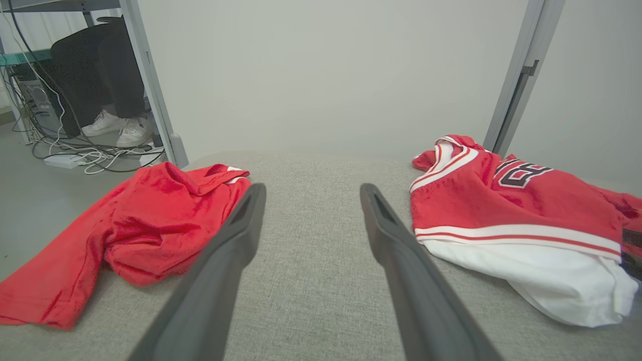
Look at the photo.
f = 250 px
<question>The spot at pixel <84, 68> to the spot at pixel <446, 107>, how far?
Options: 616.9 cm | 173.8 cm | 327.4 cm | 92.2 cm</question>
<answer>173.8 cm</answer>
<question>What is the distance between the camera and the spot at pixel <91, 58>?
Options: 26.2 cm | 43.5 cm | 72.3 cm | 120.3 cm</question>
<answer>120.3 cm</answer>
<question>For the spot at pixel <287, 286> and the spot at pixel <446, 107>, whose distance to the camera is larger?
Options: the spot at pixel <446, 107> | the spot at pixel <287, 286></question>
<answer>the spot at pixel <446, 107></answer>
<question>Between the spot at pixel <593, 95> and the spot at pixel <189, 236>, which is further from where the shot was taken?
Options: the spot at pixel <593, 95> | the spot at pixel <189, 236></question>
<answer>the spot at pixel <593, 95></answer>
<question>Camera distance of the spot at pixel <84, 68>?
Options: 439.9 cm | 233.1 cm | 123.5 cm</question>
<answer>123.5 cm</answer>
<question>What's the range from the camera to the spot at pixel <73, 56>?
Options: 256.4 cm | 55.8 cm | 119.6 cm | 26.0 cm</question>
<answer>119.6 cm</answer>
